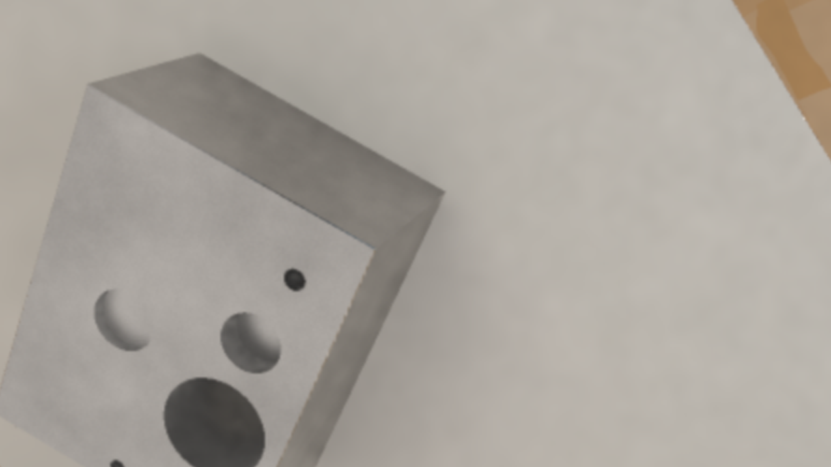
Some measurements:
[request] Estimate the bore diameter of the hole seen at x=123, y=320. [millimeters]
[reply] 26
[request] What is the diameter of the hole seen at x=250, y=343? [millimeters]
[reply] 25
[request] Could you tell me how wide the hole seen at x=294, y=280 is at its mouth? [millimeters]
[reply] 9
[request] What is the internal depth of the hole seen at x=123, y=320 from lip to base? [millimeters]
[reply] 6
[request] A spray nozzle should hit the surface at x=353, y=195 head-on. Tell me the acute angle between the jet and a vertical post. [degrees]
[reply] 90
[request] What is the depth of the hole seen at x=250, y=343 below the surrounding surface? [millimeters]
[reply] 12
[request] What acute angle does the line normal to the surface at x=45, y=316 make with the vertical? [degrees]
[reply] 0
